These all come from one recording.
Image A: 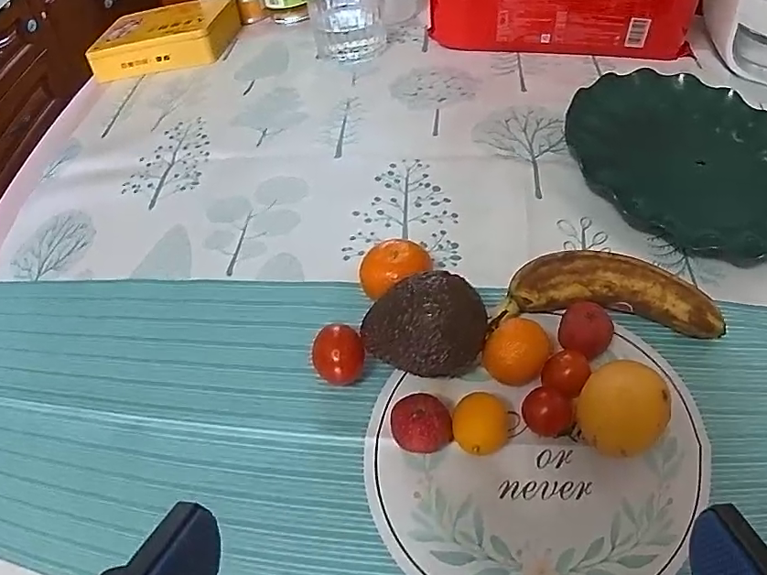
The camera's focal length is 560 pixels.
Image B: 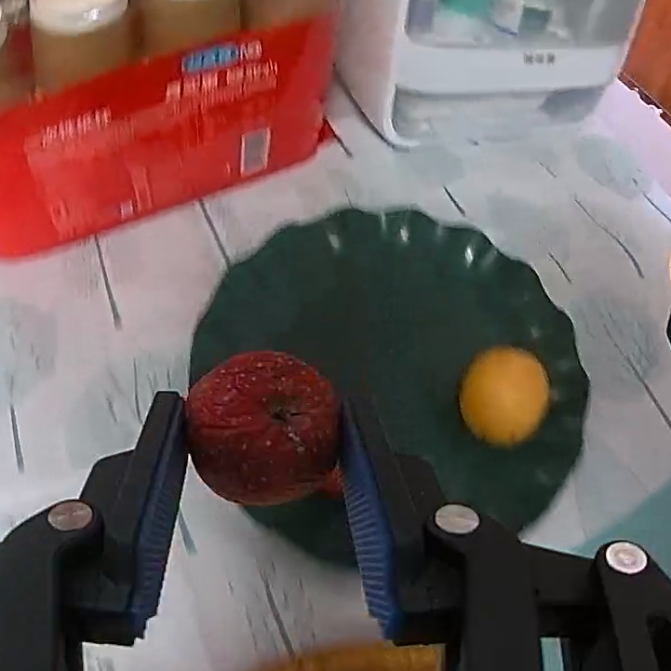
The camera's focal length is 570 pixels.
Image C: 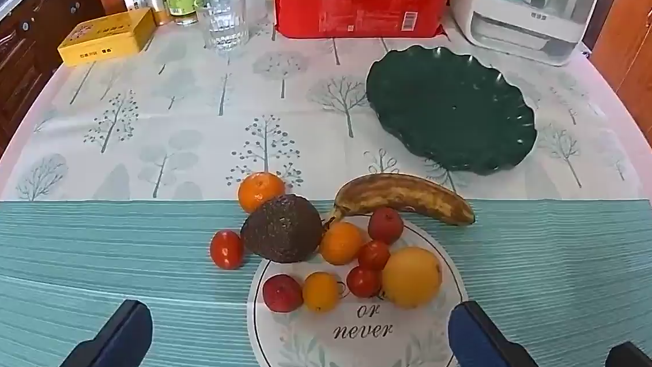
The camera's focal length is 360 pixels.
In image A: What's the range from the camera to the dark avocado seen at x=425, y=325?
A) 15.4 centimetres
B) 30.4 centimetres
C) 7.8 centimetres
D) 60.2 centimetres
B
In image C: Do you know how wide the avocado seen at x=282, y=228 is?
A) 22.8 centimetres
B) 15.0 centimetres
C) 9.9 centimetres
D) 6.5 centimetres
D
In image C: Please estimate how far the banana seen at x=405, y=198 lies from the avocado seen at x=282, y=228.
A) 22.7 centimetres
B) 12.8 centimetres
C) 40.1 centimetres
B
